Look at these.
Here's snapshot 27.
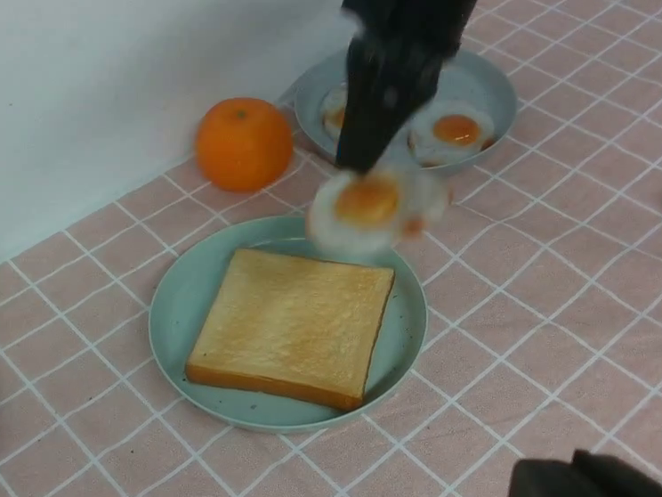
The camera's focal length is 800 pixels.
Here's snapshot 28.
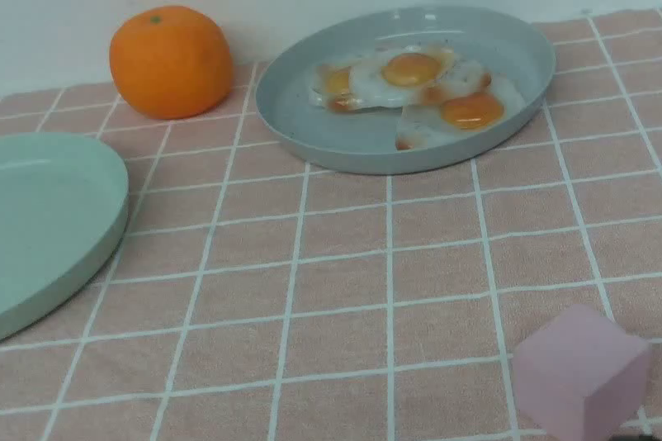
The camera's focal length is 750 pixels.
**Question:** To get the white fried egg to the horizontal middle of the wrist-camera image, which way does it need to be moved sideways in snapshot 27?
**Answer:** left

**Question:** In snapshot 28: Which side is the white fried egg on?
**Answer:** right

